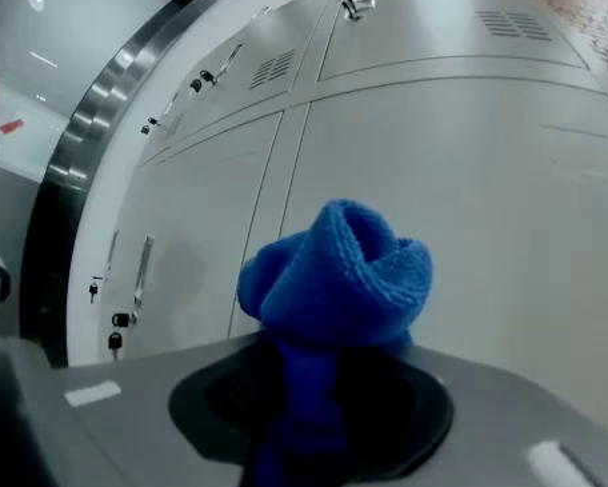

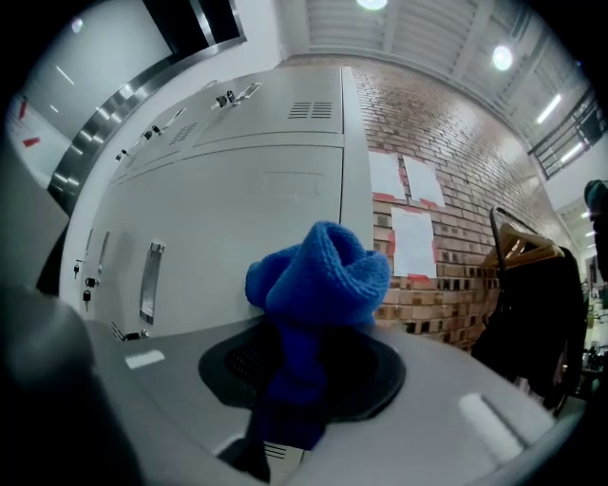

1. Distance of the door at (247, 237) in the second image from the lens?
12.9cm.
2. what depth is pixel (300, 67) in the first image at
18.5cm.
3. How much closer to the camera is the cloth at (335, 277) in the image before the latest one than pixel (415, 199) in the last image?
52.2cm.
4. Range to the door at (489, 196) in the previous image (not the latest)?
7.9cm.
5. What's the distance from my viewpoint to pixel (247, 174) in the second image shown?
15.1cm.
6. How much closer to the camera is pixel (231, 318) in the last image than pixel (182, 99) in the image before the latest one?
31.7cm.
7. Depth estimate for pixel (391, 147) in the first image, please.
11.3cm.
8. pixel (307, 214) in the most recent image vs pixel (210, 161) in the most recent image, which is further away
Pixel (210, 161) in the most recent image.
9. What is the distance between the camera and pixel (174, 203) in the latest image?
15.5cm.
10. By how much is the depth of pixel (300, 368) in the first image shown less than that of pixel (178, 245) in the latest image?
5.6cm.
